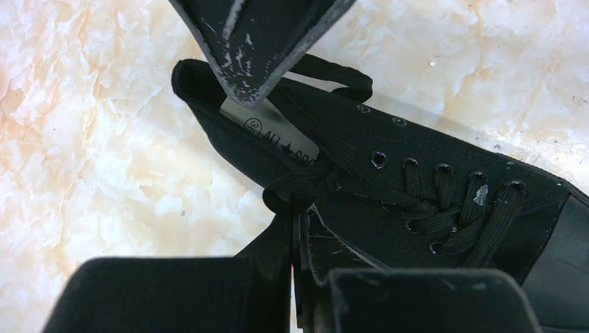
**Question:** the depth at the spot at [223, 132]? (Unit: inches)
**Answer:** 7.0 inches.

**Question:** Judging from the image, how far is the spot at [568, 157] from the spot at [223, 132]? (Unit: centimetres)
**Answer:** 20.0 centimetres.

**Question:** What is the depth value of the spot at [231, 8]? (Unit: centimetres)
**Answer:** 9.7 centimetres.

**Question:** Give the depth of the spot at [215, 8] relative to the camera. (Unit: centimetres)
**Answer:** 9.9 centimetres.

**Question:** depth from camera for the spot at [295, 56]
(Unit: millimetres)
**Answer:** 103 millimetres.

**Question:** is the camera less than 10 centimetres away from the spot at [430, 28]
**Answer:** No.

